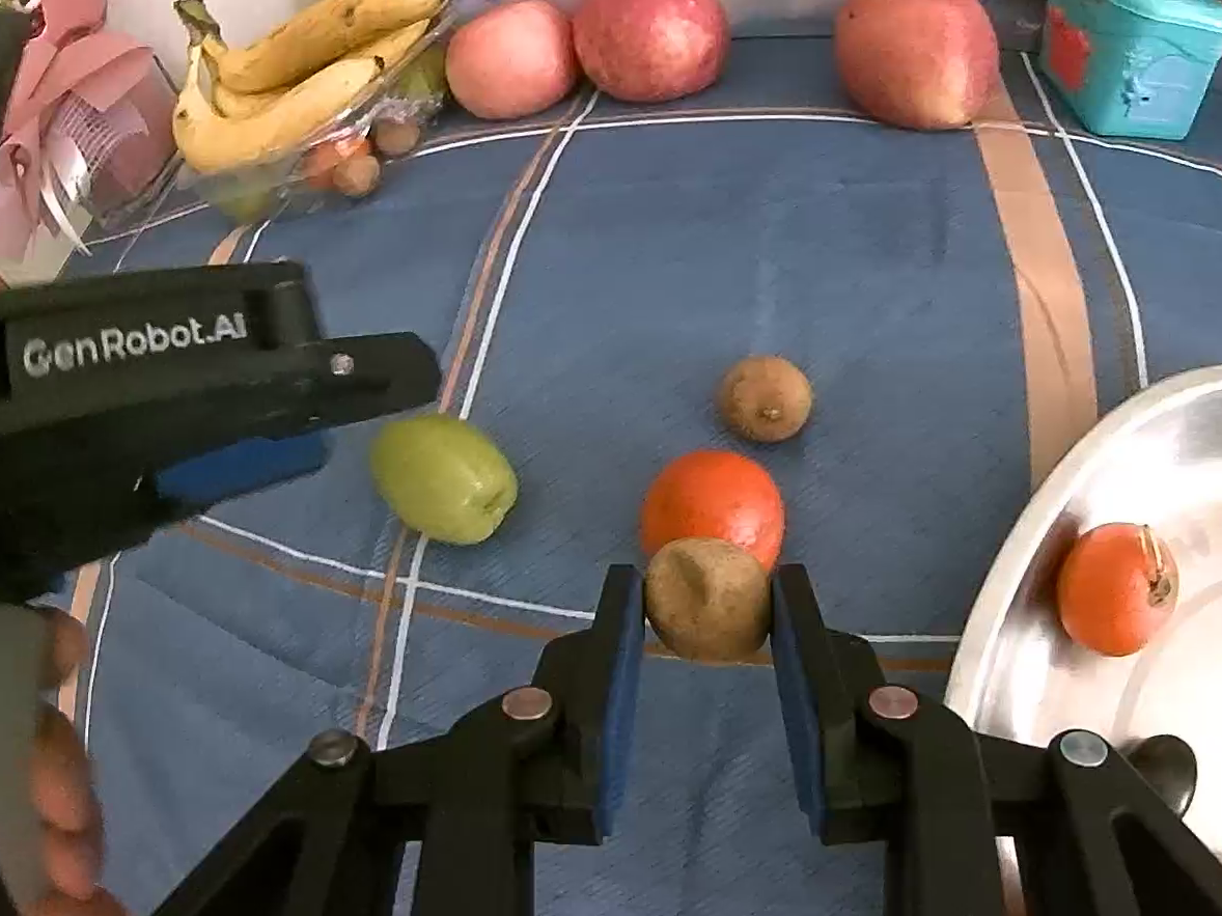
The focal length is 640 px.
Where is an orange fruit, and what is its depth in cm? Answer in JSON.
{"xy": [722, 496], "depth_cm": 15.1}
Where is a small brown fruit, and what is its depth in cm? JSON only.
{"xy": [704, 589], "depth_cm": 11.1}
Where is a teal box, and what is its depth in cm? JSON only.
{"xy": [1131, 56], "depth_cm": 19.4}
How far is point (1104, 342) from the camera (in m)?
0.178
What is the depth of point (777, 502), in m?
0.155
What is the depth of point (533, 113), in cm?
29.6
